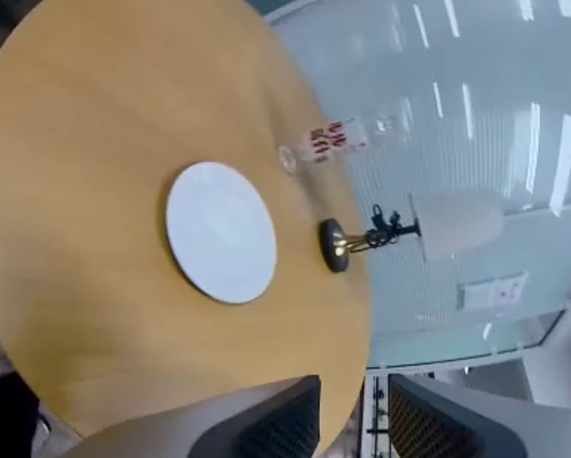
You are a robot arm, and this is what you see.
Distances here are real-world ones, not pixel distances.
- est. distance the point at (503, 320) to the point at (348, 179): 1.735 m
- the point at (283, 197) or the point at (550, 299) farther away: The point at (550, 299)
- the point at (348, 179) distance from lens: 0.975 m
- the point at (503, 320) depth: 1.151 m
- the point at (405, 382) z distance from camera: 0.074 m
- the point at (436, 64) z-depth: 0.624 m
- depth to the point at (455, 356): 1.635 m
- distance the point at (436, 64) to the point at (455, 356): 2.512 m
